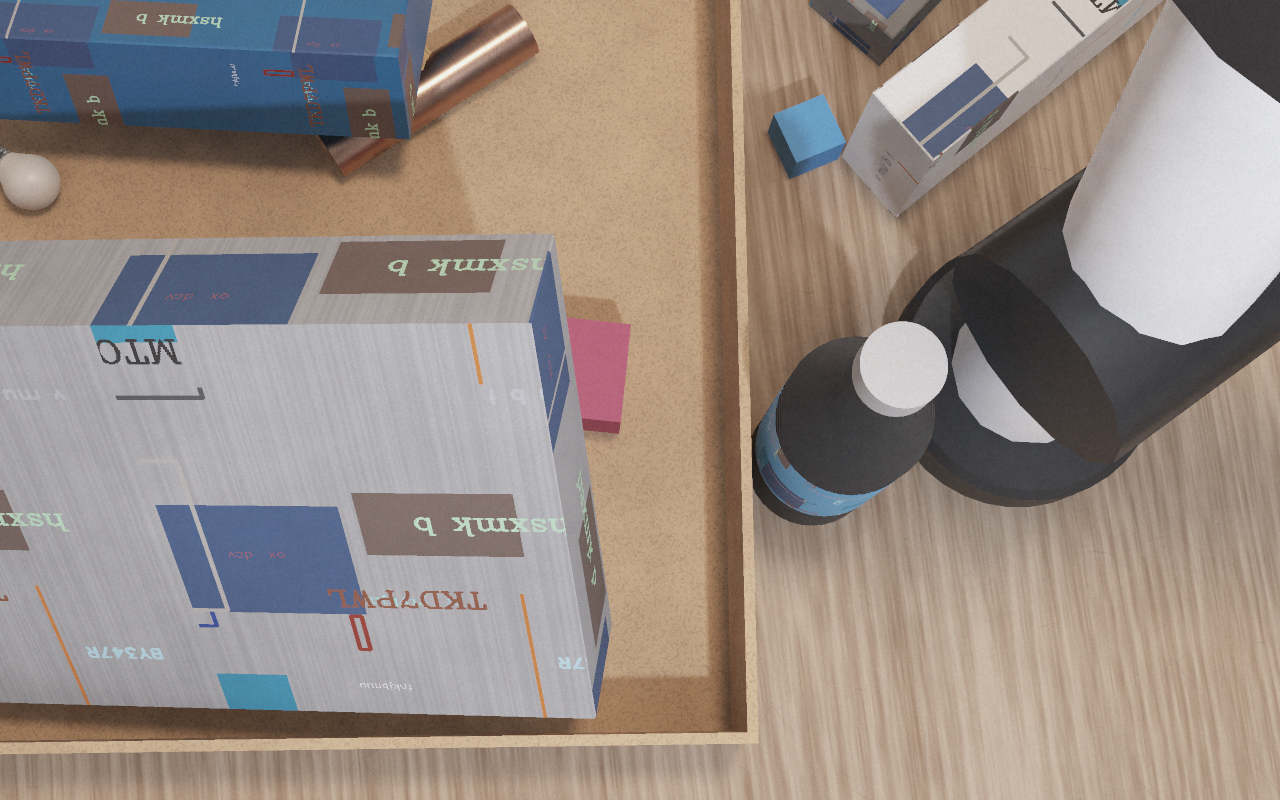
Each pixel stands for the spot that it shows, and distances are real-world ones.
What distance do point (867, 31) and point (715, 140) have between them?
8.8 centimetres

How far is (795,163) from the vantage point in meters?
0.82

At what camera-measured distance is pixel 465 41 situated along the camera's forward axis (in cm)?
81.7

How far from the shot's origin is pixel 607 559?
80.2 cm

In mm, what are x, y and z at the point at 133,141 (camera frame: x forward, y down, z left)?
(828, -122, 240)

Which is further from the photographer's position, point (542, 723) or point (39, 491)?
point (542, 723)

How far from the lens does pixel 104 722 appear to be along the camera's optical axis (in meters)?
0.78

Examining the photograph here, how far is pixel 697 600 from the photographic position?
0.80m

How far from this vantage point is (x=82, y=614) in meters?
0.70

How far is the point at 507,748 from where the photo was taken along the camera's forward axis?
31.04 inches

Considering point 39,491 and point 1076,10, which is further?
point 1076,10

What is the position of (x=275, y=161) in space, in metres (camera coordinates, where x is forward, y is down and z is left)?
(0.829, -0.113, 0.173)

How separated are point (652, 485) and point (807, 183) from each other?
16.5 centimetres

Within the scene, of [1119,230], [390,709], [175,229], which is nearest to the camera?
[1119,230]

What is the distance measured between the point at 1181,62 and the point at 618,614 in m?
0.42

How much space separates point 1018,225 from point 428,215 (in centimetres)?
31.4

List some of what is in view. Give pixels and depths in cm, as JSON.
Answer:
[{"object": "bottle", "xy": [848, 423], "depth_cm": 63.9}]

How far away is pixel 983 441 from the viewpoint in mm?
786
